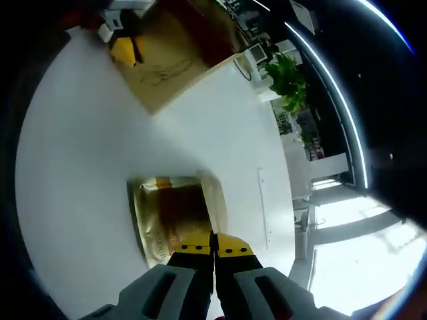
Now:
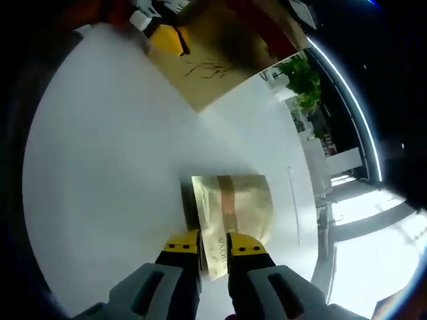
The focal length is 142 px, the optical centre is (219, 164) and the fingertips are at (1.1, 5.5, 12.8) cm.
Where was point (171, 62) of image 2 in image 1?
[130, 69]
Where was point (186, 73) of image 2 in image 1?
[141, 79]
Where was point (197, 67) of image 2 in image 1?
[149, 74]
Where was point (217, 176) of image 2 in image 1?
[156, 177]
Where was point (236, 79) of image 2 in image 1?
[185, 83]
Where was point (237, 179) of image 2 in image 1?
[179, 180]
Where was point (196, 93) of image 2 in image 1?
[149, 98]
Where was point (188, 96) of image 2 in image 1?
[144, 100]
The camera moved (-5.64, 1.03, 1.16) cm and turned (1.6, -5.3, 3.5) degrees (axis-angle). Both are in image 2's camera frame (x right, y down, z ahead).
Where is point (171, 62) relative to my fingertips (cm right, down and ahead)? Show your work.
In image 1: (130, 69)
Lens distortion: too large to triangulate
Depth ≈ 14.0 cm
Right of the camera ≈ -6.2 cm
Down from the camera ≈ -13.1 cm
Offset = (right, down, depth) - fingertips = (-6.2, -13.1, 14.0) - (1.1, 5.5, 12.8) = (-7.3, -18.6, 1.2) cm
Between the fingers? no
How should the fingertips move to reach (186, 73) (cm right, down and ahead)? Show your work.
In image 1: (141, 79)
Lens distortion: too large to triangulate
Depth ≈ 14.7 cm
Right of the camera ≈ -4.1 cm
Down from the camera ≈ -11.2 cm
Offset = (right, down, depth) - fingertips = (-4.1, -11.2, 14.7) - (1.1, 5.5, 12.8) = (-5.2, -16.7, 1.9) cm
Between the fingers? no
